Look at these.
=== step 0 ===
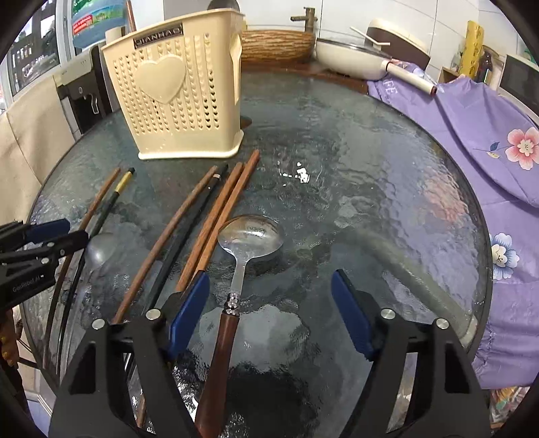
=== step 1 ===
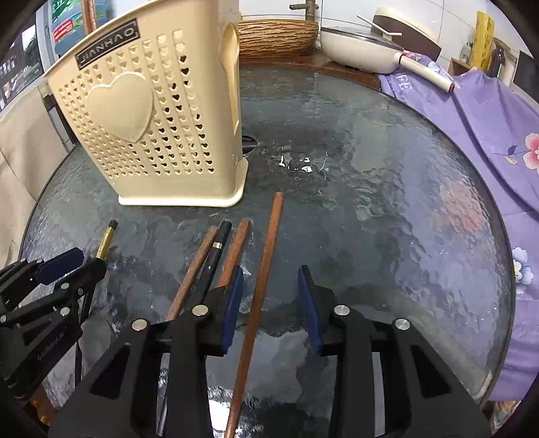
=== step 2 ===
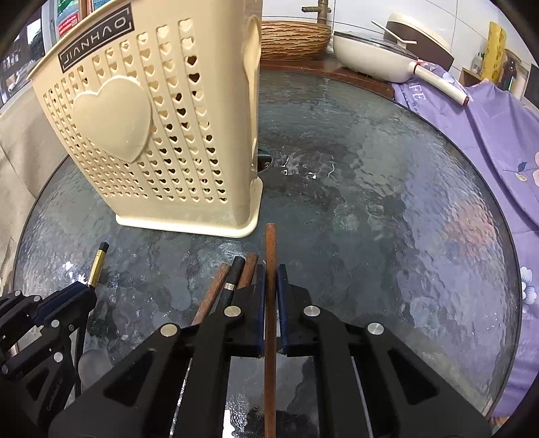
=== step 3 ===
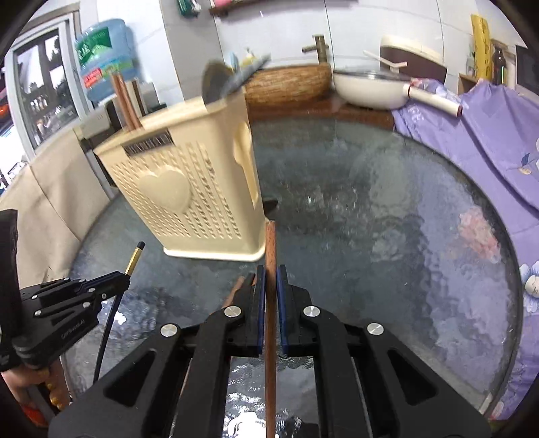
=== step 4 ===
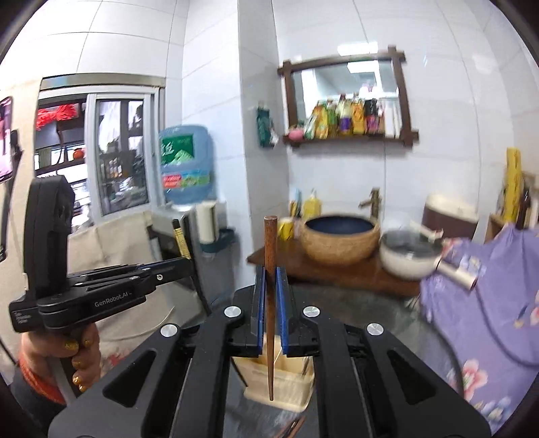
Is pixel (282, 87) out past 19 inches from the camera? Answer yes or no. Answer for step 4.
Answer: Yes.
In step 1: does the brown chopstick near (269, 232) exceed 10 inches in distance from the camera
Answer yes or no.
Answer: No.
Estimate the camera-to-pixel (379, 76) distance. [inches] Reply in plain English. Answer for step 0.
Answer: The camera is 19.9 inches from pixel (379, 76).
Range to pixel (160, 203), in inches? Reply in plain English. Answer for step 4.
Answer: Roughly 44.0 inches.
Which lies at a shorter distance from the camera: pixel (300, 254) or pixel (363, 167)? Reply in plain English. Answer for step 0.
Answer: Pixel (300, 254) is in front.
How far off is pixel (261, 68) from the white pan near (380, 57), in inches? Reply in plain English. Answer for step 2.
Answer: My estimate is 13.3 inches.
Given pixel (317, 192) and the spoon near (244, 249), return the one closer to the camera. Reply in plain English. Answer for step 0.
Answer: the spoon near (244, 249)
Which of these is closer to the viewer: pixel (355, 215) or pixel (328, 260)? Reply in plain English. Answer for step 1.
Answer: That's pixel (328, 260).
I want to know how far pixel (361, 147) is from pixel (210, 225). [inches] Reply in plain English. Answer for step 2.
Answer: Around 7.8 inches, point to point.
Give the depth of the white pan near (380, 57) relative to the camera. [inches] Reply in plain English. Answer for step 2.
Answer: Close to 14.6 inches.
